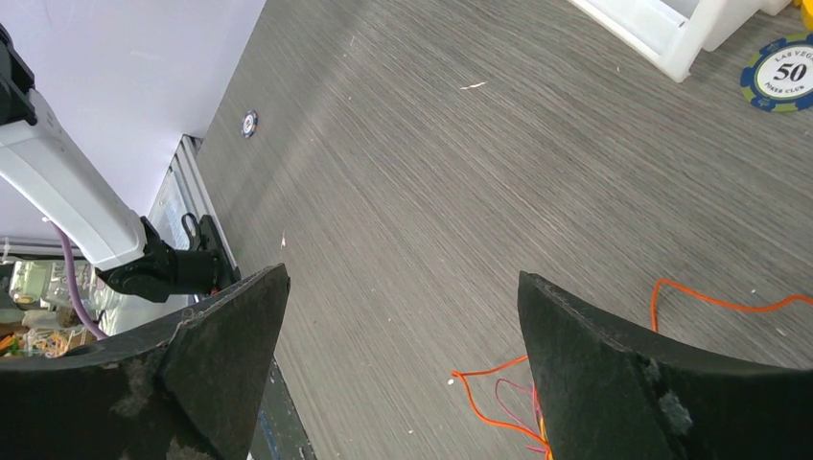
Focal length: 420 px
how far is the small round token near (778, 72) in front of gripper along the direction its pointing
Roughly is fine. 12 centimeters
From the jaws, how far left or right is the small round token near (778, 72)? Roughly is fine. Right: 19 centimeters
